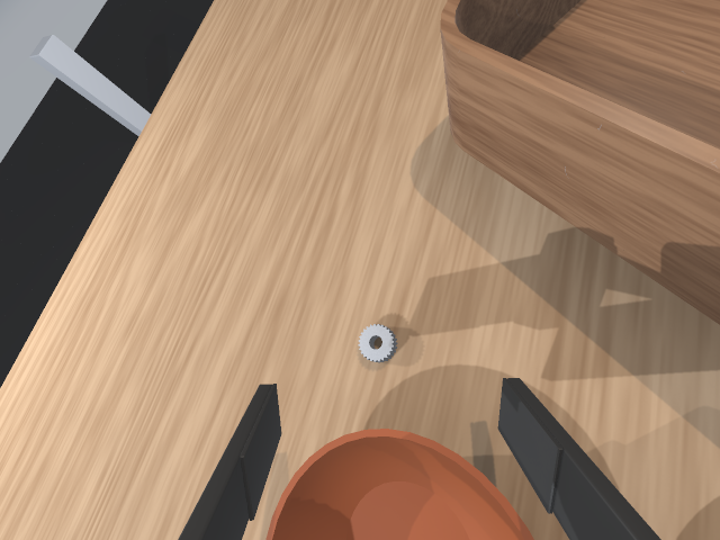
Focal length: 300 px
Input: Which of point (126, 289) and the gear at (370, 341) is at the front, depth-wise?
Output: the gear at (370, 341)
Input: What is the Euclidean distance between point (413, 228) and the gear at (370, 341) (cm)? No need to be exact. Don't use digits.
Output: eight centimetres
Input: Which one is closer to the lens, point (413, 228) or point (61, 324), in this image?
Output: point (413, 228)
